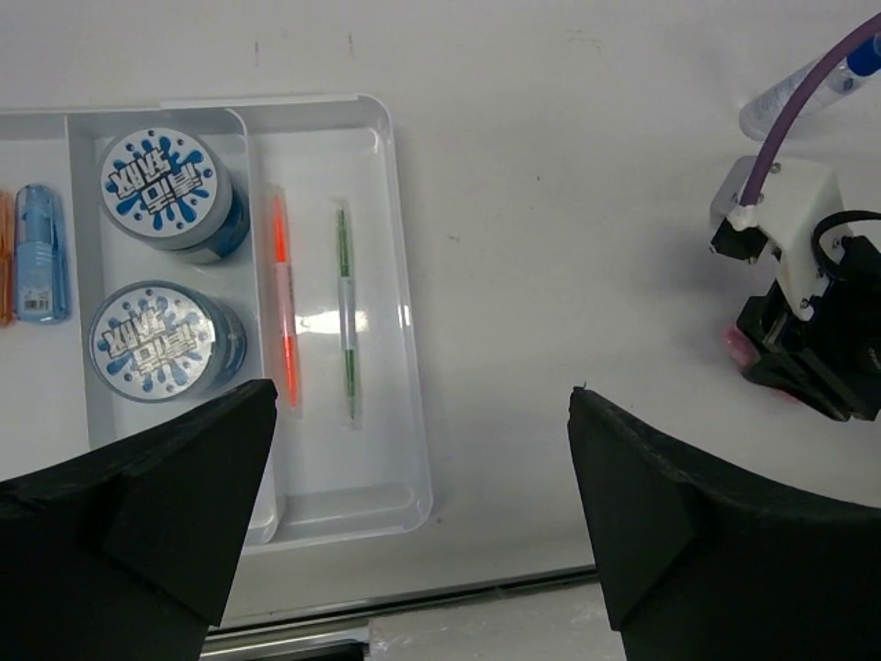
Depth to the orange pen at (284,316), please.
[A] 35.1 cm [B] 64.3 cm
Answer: A
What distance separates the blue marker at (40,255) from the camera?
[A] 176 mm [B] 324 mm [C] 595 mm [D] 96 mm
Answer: B
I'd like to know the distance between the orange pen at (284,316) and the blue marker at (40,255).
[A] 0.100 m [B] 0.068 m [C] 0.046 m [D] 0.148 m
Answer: D
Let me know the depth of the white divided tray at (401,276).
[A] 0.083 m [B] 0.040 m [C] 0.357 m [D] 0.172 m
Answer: C
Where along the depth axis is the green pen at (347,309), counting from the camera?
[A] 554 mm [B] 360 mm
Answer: B
